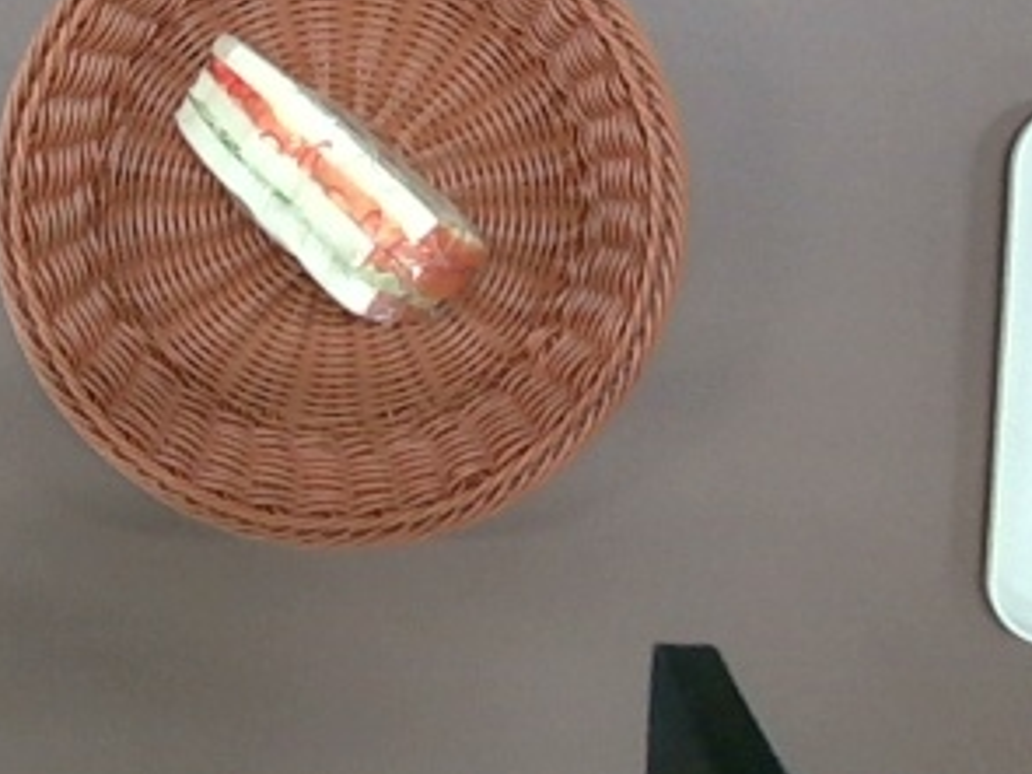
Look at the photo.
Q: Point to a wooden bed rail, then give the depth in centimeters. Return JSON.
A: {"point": null, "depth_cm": null}
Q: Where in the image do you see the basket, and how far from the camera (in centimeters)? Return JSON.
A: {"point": [113, 316], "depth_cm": 61.2}
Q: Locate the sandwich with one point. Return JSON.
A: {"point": [327, 187]}
